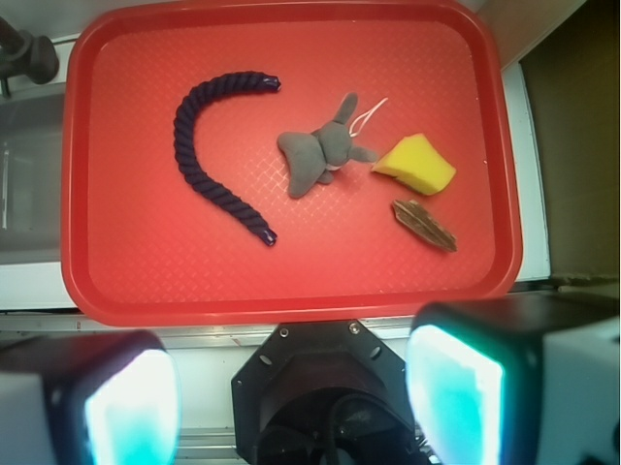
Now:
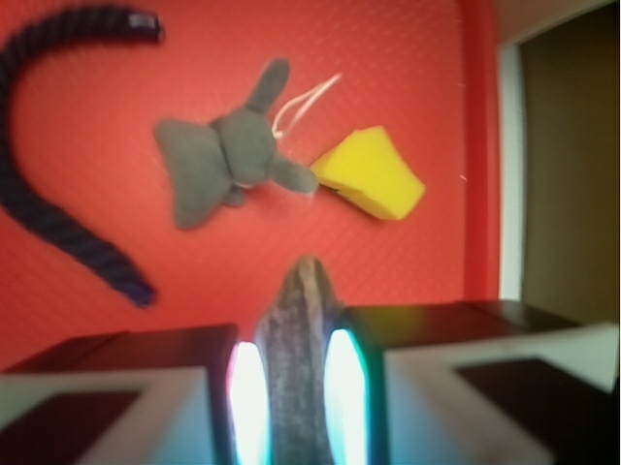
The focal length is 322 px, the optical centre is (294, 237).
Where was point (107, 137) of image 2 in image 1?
[250, 146]
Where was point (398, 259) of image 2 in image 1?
[440, 220]
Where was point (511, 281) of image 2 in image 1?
[539, 242]
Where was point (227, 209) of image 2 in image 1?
[320, 186]
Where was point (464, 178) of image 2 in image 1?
[486, 162]
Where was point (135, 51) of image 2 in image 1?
[265, 97]
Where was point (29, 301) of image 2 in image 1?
[200, 243]
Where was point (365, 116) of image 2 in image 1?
[408, 125]
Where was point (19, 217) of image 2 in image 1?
[201, 190]
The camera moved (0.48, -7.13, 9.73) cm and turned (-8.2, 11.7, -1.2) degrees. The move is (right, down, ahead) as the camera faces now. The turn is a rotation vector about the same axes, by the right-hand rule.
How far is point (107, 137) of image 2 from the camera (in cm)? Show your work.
Same point in image 1: (250, 146)
Lens distortion: too large to triangulate
Estimated depth ~ 16.7 cm
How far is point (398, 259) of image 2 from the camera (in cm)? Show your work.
Same point in image 1: (440, 220)
Lens distortion: small
With the camera's turn undone = (440, 220) rotated by (8.2, -11.7, 1.2) degrees = (369, 178)
Disparity in y = 178 - 259 = -81 px
Pixels from centre = 178 - 237 = -59 px
Depth = (focal length * move down - pixels from centre * move ahead) / disparity = (322 * (-7.13) - (-59) * 9.73) / (-81) = (-2295.86 - (-574.07)) / (-81) = -1721.79 / (-81) = 21.3 cm
